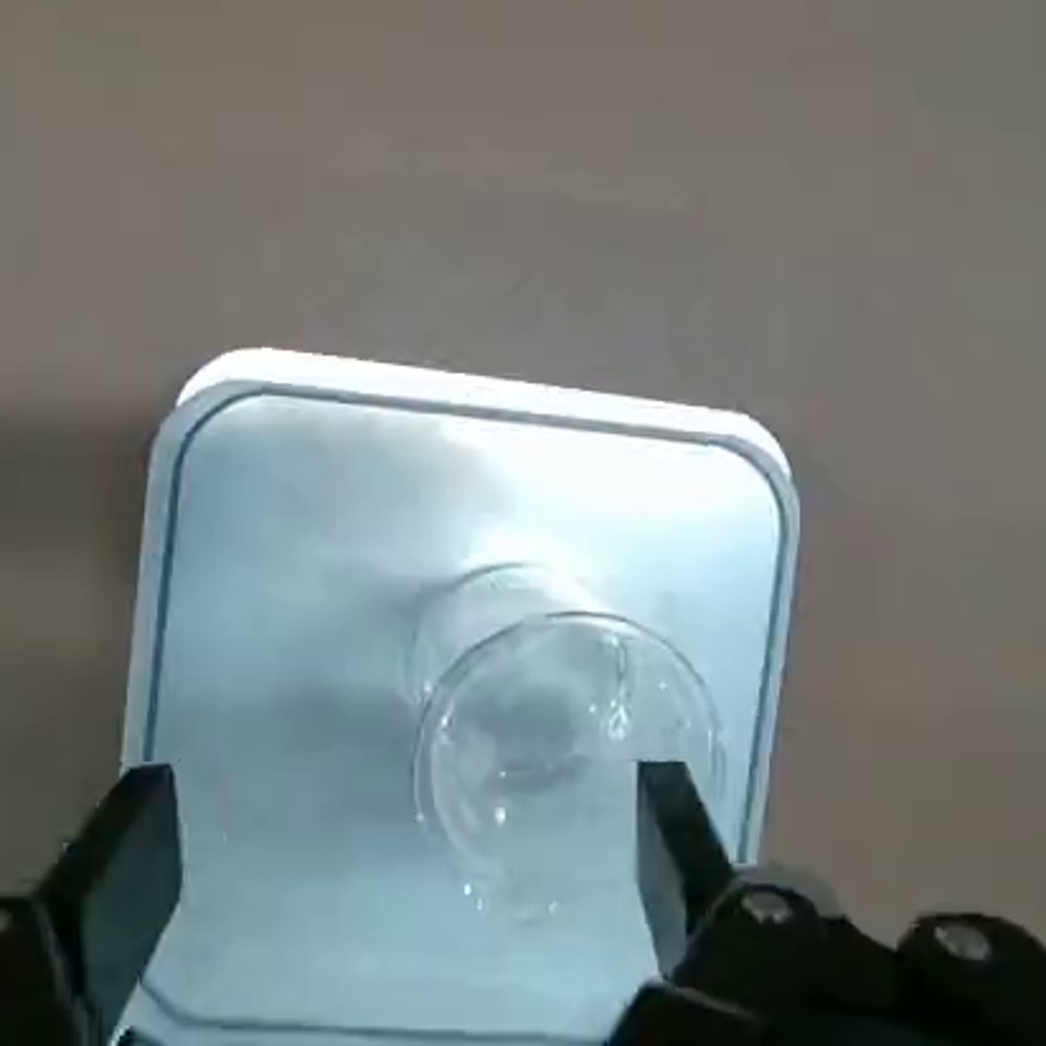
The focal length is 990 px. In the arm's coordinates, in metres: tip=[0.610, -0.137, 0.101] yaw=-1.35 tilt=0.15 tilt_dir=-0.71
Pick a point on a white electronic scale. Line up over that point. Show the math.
White electronic scale: at (288, 564)
Where the gripper would land: (396, 684)
Error right in the picture ≈ -0.024 m
Error up in the picture ≈ 0.027 m
Picture right, in the arm's axes = (cos(yaw), sin(yaw)) = (cos(-1.35), sin(-1.35)) = (0.219, -0.976)
Picture up, in the arm's axes = (-sin(yaw), cos(yaw)) = (0.976, 0.219)
Move = error right × picture right + error up × picture up = -0.024 × (0.219, -0.976) + 0.027 × (0.976, 0.219) = (0.021, 0.029) m
Target = tip + move = (0.610, -0.137) + (0.021, 0.029) = (0.631, -0.108) m
Distance to move = √(0.021² + 0.029²) = 0.036 m
Lined up before the move (within 0.02 m)? 0.036 ≥ 0.02, so no
